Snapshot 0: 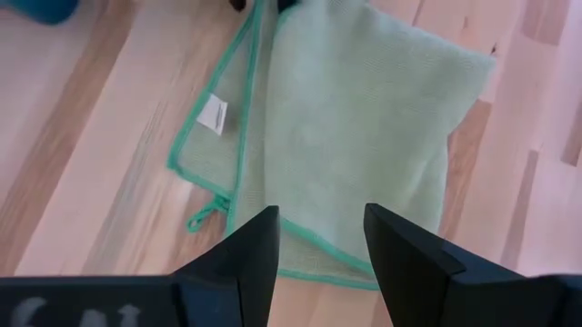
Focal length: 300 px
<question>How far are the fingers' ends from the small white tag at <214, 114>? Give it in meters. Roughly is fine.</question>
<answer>0.16</answer>
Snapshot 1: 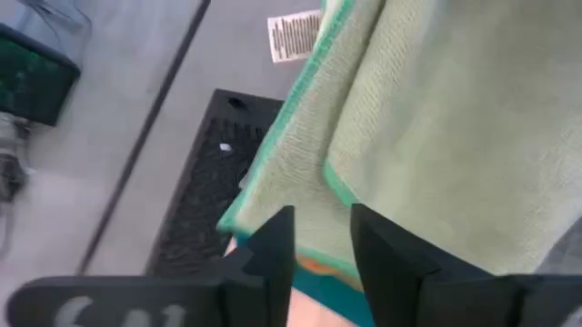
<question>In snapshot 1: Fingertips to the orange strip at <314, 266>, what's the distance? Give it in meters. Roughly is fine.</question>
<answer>0.07</answer>
